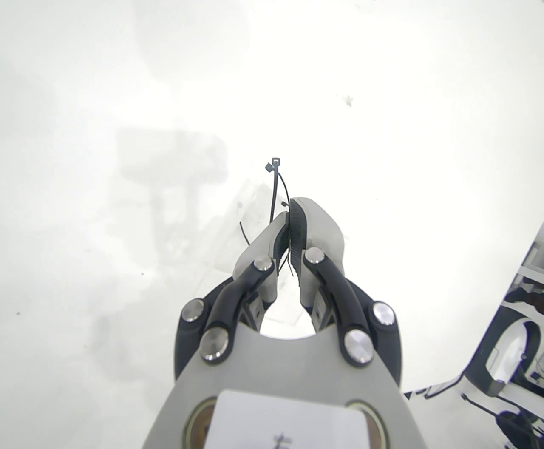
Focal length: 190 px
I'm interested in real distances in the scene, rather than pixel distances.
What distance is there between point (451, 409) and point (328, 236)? 134.5 inches.
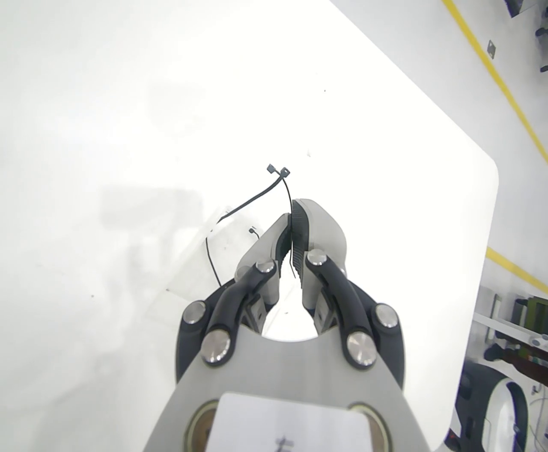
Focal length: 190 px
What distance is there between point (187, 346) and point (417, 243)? 14.1 inches.
